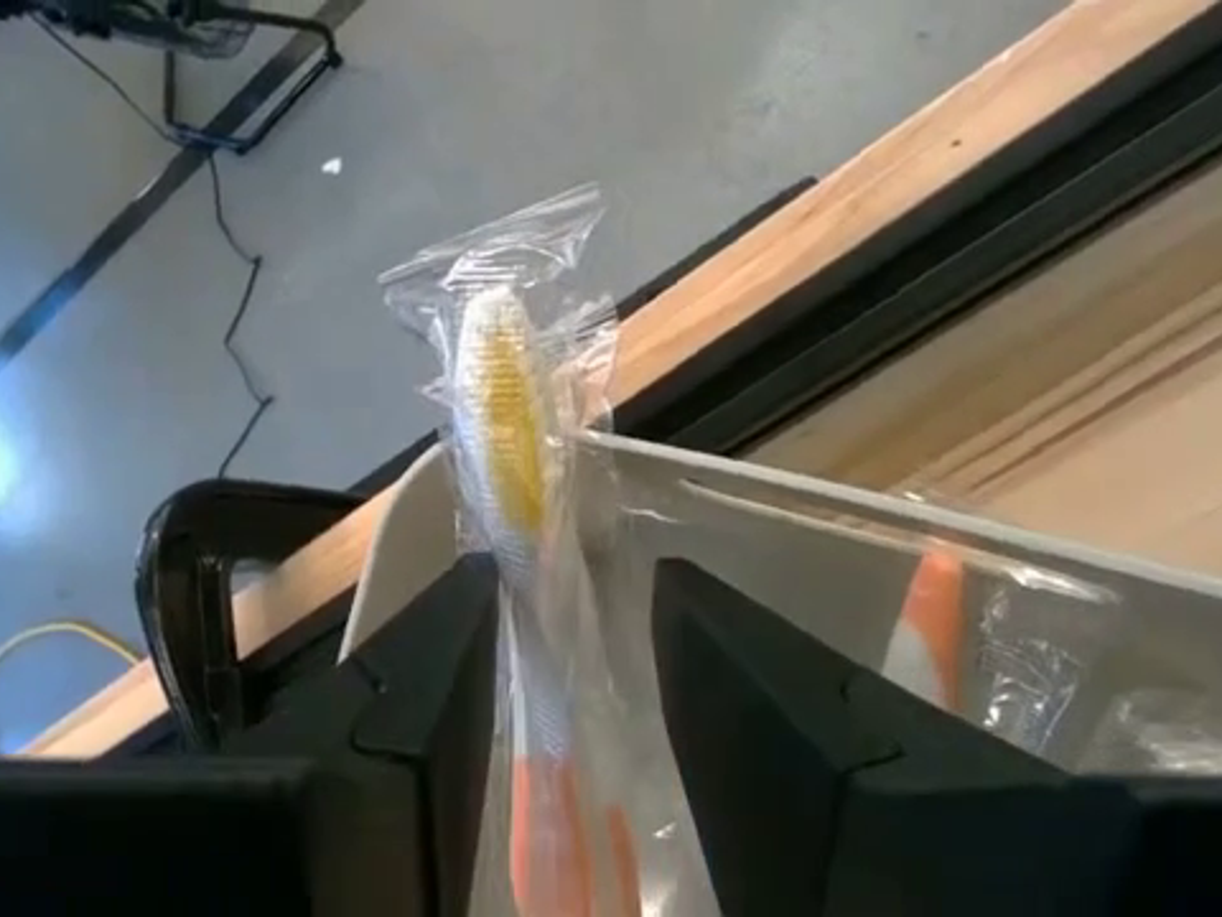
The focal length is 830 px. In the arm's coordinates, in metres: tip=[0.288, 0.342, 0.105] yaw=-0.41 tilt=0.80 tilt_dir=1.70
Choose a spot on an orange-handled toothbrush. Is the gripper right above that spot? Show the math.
Orange-handled toothbrush: at (507, 434)
Where the gripper would land: (575, 609)
Offset right in the image: about -0.004 m
Offset up in the image: about 0.022 m
Image right, in the arm's axes = (cos(yaw), sin(yaw)) = (cos(-0.41), sin(-0.41)) = (0.917, -0.399)
Image up, in the arm's axes = (-sin(yaw), cos(yaw)) = (0.399, 0.917)
Move = offset right * image right + offset up * image up = -0.004 * (0.917, -0.399) + 0.022 * (0.399, 0.917) = (0.005, 0.022) m
New position = tip + move = (0.288, 0.342) + (0.005, 0.022) = (0.293, 0.364) m
Distance to move = sqrt(0.005^2 + 0.022^2) = 0.023 m
Lined up (within 0.02 m)? 0.023 >= 0.02, so no
